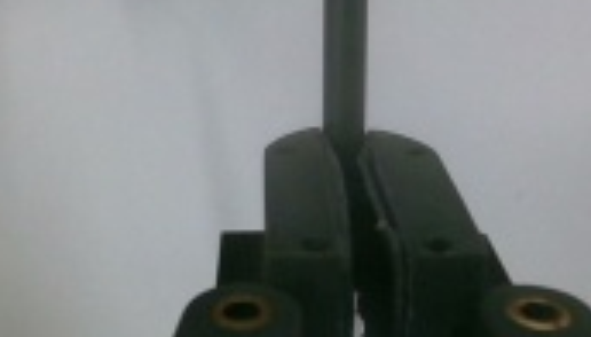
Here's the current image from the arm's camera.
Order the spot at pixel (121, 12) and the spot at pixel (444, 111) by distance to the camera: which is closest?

the spot at pixel (444, 111)

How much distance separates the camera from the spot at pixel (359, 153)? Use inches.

4.2 in

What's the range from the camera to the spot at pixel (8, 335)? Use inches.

9.6 in

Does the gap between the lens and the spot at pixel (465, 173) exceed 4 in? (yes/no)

yes

